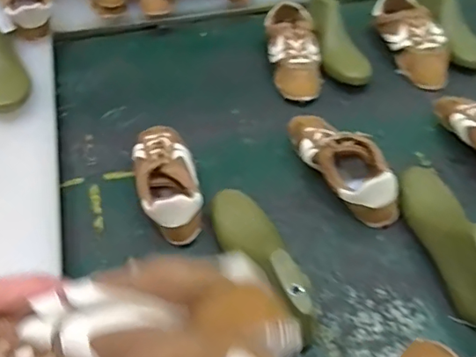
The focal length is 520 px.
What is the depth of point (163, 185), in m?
0.768
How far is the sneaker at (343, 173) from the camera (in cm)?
81.8
